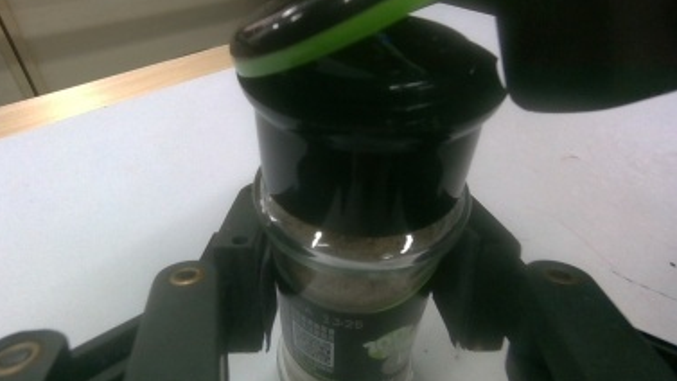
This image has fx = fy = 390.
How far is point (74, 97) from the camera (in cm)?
32.3
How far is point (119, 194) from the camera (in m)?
0.20
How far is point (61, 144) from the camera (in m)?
0.23
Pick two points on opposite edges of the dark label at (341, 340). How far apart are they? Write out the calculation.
Actual size ≈ 2.7 cm
Opposite edges: (285, 339), (412, 342)
Size in pixels = √((412 - 285)² + (342 - 339)²) = 127 px
